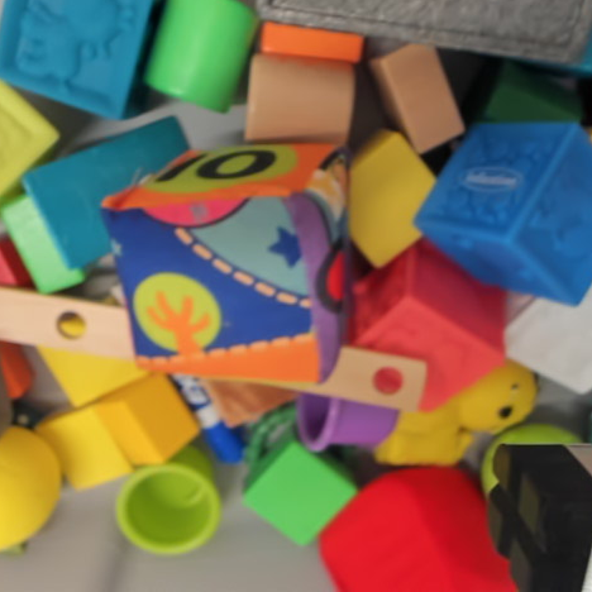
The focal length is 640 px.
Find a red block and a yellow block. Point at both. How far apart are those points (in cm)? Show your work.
Red block: pixel (421, 308), depth ≈ 27.9 cm
Yellow block: pixel (392, 181), depth ≈ 28.7 cm
Offset across the image ≈ 5.7 cm
Depth offset = 28.7 − 27.9 = 0.8 cm
Distance = √(offset across the image² + depth offset²) = √(5.7² + 0.8²) = 5.8 cm
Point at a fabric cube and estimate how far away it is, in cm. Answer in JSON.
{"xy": [227, 243], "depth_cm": 22.2}
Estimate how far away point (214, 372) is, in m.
0.246
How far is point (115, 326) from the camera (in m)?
0.300
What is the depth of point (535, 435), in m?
0.342
